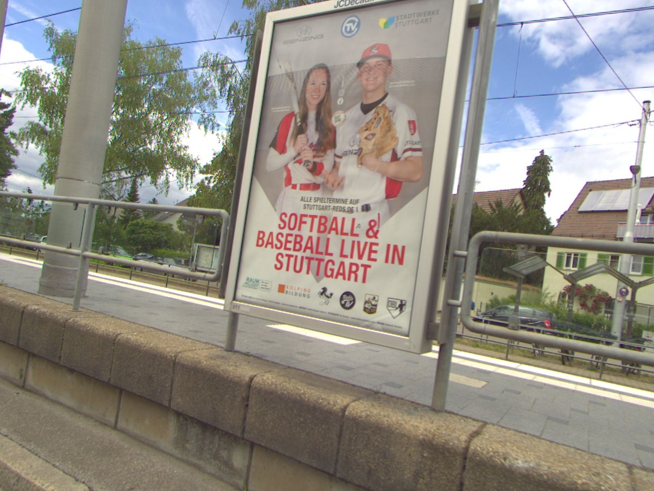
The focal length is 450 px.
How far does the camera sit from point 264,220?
281cm

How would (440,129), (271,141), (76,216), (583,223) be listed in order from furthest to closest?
(583,223) → (76,216) → (271,141) → (440,129)

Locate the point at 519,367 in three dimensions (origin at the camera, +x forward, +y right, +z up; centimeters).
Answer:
(1021, 442, -268)

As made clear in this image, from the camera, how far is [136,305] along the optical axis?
15.3ft

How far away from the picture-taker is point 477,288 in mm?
2192

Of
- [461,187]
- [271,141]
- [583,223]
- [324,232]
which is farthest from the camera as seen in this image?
[583,223]

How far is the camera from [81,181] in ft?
14.5

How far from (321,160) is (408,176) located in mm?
529

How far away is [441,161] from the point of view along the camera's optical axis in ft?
7.42

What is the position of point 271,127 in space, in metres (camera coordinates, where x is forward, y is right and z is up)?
(2.87, -0.35, 0.71)

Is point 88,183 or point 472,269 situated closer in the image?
point 472,269

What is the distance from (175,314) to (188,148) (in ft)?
95.7

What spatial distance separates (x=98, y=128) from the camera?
454 cm

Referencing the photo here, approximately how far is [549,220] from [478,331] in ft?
151

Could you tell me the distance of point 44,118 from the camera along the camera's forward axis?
24.1 m

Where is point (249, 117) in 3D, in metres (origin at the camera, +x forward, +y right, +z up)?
(2.96, -0.50, 0.80)

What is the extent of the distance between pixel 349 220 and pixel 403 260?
0.38 m

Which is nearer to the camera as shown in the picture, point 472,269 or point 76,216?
point 472,269

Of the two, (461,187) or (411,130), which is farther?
(411,130)

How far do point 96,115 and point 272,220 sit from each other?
110 inches

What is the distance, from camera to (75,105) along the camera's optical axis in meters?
4.41

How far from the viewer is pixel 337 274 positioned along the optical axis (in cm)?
250

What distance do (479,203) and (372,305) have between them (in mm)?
742
